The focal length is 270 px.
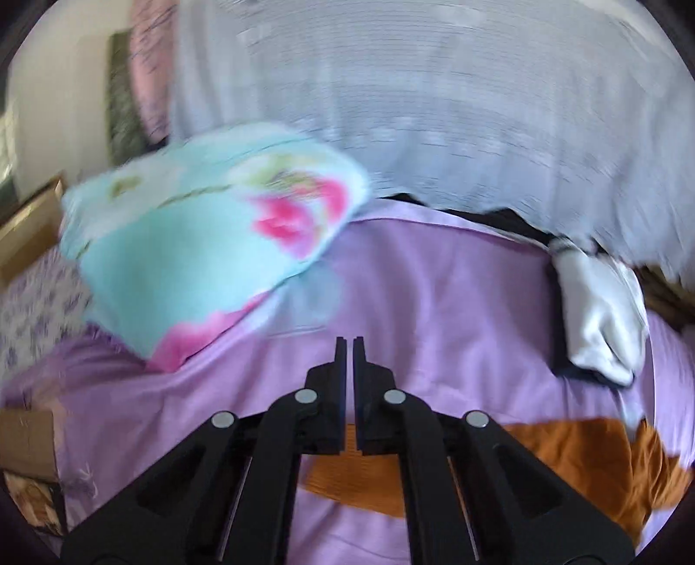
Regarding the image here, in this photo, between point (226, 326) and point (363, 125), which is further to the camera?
point (363, 125)

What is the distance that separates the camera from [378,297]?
333 mm

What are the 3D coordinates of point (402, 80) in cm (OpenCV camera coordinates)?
(10.5, -37.0, 39.7)

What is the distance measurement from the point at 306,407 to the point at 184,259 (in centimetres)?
19.7

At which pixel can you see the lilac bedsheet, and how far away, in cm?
(434,295), 33.7 cm

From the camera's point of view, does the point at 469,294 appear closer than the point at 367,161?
Yes

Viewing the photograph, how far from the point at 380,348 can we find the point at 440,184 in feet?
1.265

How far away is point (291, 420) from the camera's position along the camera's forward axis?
6.2 cm

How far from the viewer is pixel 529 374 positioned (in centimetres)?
26.0

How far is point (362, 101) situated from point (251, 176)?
1.015 ft

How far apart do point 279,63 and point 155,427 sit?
0.644 meters

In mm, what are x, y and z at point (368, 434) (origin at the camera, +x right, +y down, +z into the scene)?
(6, 43, 63)

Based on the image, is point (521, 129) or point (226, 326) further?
point (521, 129)

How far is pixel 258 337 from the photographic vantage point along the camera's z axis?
0.267 meters

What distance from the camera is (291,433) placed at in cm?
5.7

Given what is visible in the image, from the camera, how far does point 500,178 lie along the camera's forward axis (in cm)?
44.7

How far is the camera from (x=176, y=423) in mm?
185

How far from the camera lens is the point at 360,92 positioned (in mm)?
434
